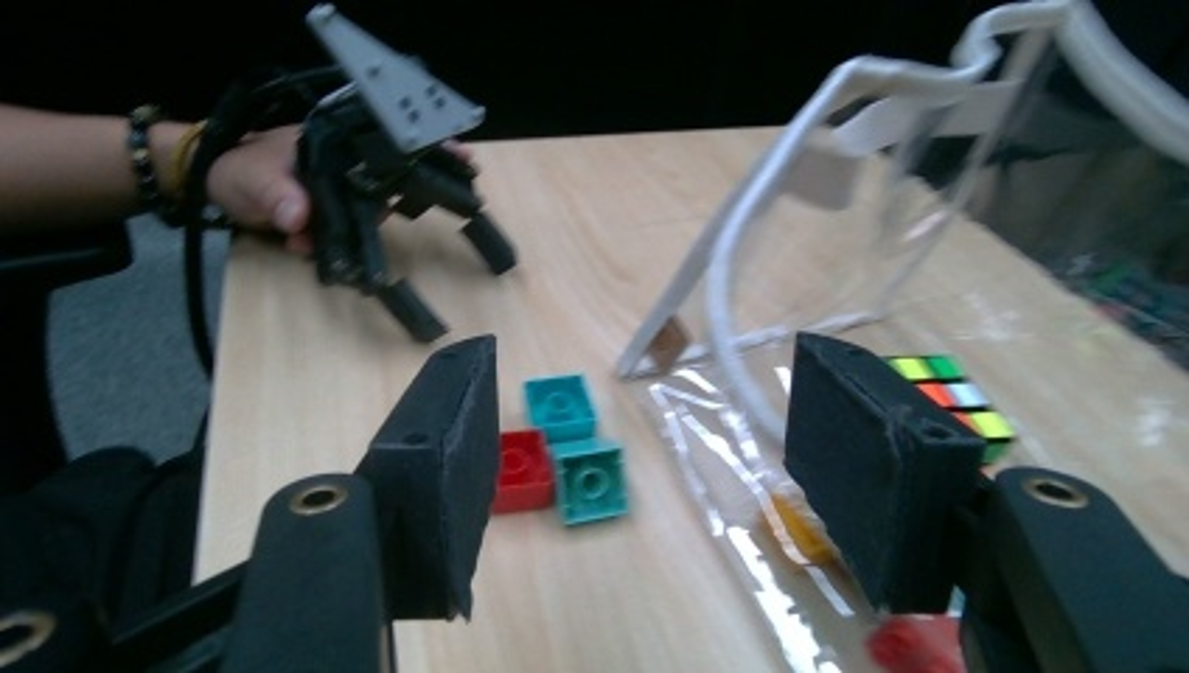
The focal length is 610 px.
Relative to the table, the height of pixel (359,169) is 8.5 cm.
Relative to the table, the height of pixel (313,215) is 6.4 cm.
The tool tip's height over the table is 17.6 cm.
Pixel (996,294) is 0.0 cm above the table.
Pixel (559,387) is 2.0 cm above the table.
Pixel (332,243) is 6.2 cm above the table.
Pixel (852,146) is 17.0 cm above the table.
